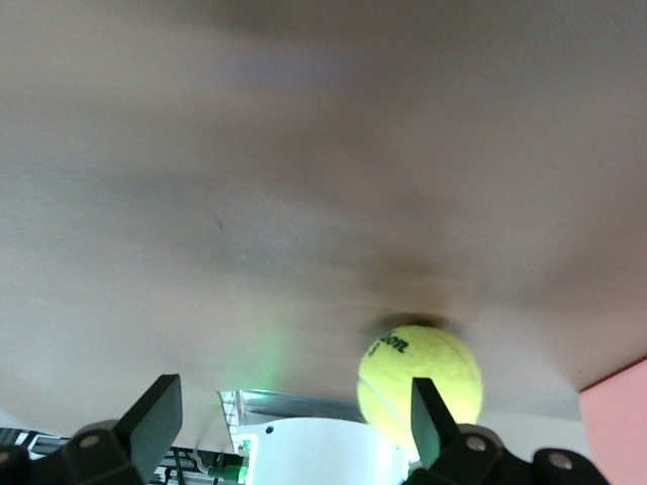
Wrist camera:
Input: How far off is the spot at (303, 303) from whoever took this picture?
Output: 0.220 metres
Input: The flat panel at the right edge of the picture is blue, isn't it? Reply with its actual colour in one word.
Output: Pink
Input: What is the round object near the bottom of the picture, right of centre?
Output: It is a tennis ball.
Input: I'm trying to figure out how much farther back the point at (619, 425) is than the tennis ball at (434, 354). Any idea?
Output: 0.052 metres
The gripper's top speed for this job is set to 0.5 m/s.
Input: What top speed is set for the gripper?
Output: 0.5 m/s
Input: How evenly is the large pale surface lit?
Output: Unevenly, with soft shadows
Input: Estimate how far from the lens the spot at (429, 143) is.
Output: 0.134 metres
